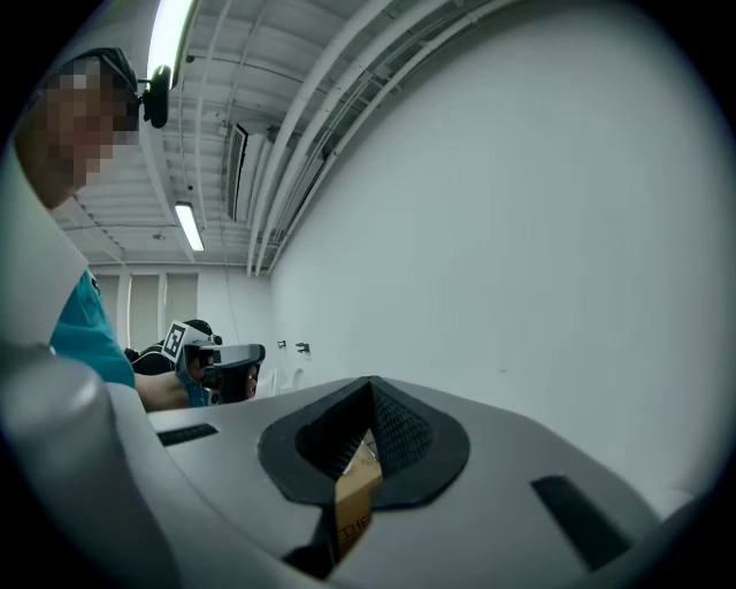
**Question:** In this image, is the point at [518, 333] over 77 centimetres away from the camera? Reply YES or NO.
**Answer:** NO.

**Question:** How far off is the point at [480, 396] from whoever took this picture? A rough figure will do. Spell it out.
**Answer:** Forty-nine centimetres.

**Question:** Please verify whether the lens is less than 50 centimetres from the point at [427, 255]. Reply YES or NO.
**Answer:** NO.

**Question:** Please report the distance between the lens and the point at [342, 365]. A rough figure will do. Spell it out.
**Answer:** One hundred twenty centimetres.

